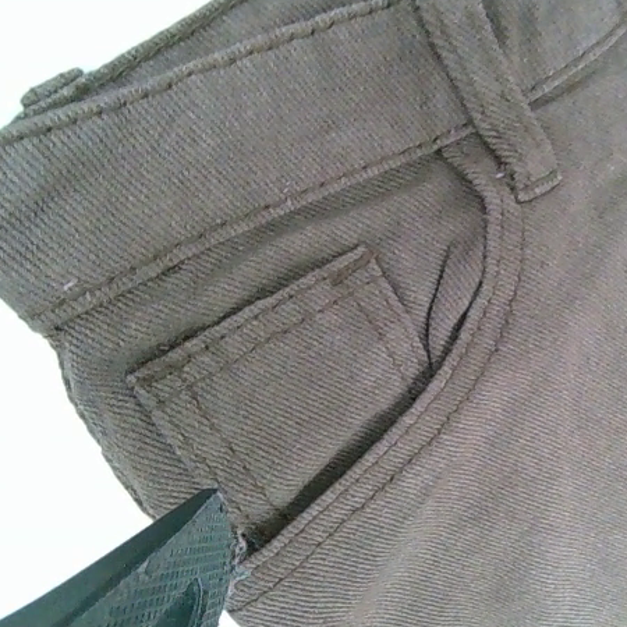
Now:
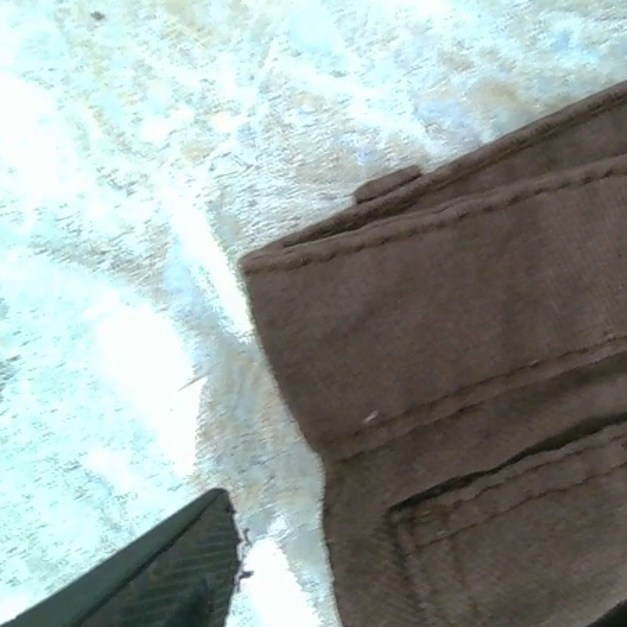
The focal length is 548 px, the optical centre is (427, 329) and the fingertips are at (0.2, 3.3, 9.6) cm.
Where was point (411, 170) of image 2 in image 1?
[71, 72]
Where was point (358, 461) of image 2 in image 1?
[72, 328]
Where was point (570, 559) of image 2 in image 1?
[306, 389]
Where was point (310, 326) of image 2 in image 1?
out of view
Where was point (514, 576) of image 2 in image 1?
[260, 413]
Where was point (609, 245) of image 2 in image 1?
[266, 114]
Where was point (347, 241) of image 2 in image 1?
[6, 133]
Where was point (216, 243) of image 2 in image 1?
out of view
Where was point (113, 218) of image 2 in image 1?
out of view
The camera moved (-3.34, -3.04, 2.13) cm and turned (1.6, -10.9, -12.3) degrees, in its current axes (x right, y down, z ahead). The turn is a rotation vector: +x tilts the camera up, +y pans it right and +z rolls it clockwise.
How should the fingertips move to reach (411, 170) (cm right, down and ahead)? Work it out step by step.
Same point in image 1: (71, 72)
Lens distortion: small
Corrected for the turn = (71, 72) rotated by (-1.6, 10.9, 12.3) degrees = (260, 59)
Parallax in x = 260 − 411 = -151 px
Pixels from centre = 260 − 427 = -167 px
Depth = (focal length × move right − pixels from centre × move ahead) / parallax = (548 × (-3.34) − (-167) × 2.13) / (-151) = (-1830.32 − (-355.71)) / (-151) = -1474.61 / (-151) = 9.8 cm
Right of the camera = (x − centre x) × depth / focal length = (411 − 427) × 9.8 / 548 = -0.3 cm
Down from the camera = (y − centre y) × depth / focal length = (170 − 329) × 9.8 / 548 = -2.8 cm
Offset = (right, down, depth) − fingertips = (-0.3, -2.8, 9.8) − (0.2, 3.3, 9.6) = (-0.5, -6.1, 0.2) cm
Would closing now pinch that exact spot? no
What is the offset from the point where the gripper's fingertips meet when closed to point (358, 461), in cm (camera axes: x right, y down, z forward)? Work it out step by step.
Same point in image 1: (72, 328)
Lens distortion: small
Corrected for the turn = (72, 328) rotated by (-1.6, 10.9, 12.3) degrees = (211, 285)
Parallax in y = 285 − 461 = -176 px
Pixels from centre = 285 − 329 = -44 px
Depth = (focal length × move down − pixels from centre × move ahead) / parallax = (548 × (-3.04) − (-44) × 2.13) / (-176) = (-1665.92 − (-93.72)) / (-176) = -1572.2 / (-176) = 8.9 cm
Right of the camera = (x − centre x) × depth / focal length = (358 − 427) × 8.9 / 548 = -1.1 cm
Down from the camera = (y − centre y) × depth / focal length = (461 − 329) × 8.9 / 548 = 2.1 cm
Offset = (right, down, depth) − fingertips = (-1.1, 2.1, 8.9) − (0.2, 3.3, 9.6) = (-1.3, -1.2, -0.7) cm
Would closing now pinch that exact spot? maybe
